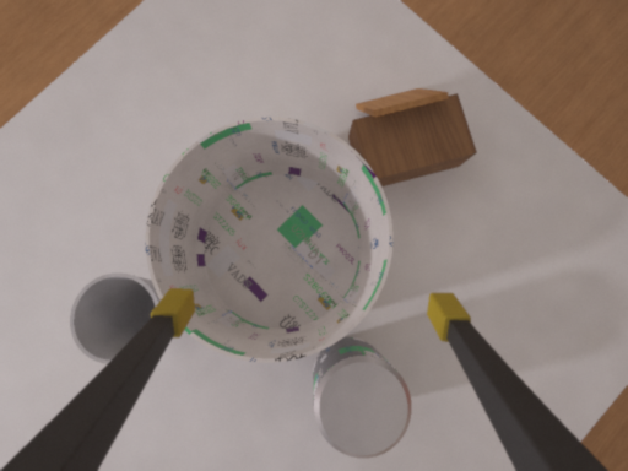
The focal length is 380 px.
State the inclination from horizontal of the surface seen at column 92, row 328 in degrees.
85
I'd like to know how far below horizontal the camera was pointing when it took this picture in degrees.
83
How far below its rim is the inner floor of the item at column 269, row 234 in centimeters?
12
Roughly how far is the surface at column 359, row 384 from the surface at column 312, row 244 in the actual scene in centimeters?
16
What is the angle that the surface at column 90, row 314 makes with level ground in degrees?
85
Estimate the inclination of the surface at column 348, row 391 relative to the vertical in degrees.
90
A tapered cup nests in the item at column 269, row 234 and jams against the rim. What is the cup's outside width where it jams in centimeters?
18
